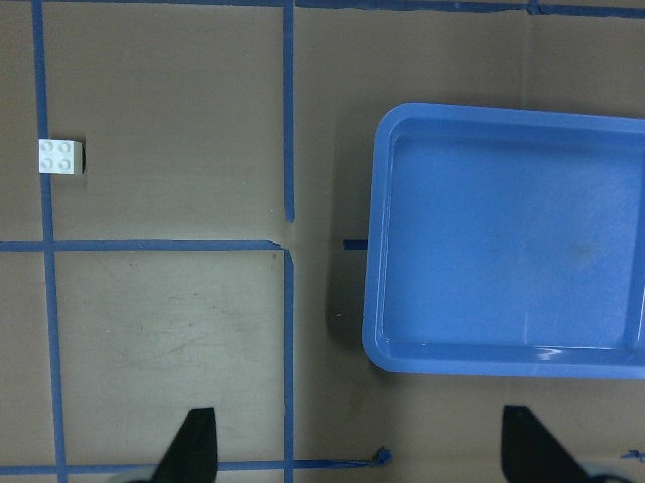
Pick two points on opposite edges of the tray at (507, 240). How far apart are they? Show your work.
Actual size ≈ 26.4 cm
Edge pixels: (503, 374), (511, 110)
Size in pixels = √((511 - 503)² + (374 - 110)²) = 264 px
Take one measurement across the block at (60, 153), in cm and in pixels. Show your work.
Actual size ≈ 3.2 cm
Edge pixels: (60, 140), (60, 173)
Size in pixels = 173 - 140 = 33 px
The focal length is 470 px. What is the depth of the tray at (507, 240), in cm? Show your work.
Depth = focal length · actual size / size in pixels = 470 · 26.4 / 264 = 47.0 cm
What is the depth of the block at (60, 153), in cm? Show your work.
Depth = focal length · actual size / size in pixels = 470 · 3.2 / 33 = 45.6 cm
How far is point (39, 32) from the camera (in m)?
0.451
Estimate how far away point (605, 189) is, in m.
0.491
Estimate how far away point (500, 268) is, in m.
0.495
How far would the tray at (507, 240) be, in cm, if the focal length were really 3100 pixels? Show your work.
Depth = focal length · actual size / size in pixels = 3100 · 26.4 / 264 = 310.0 cm
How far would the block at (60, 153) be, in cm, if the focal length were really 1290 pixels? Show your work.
Depth = focal length · actual size / size in pixels = 1290 · 3.2 / 33 = 125.1 cm
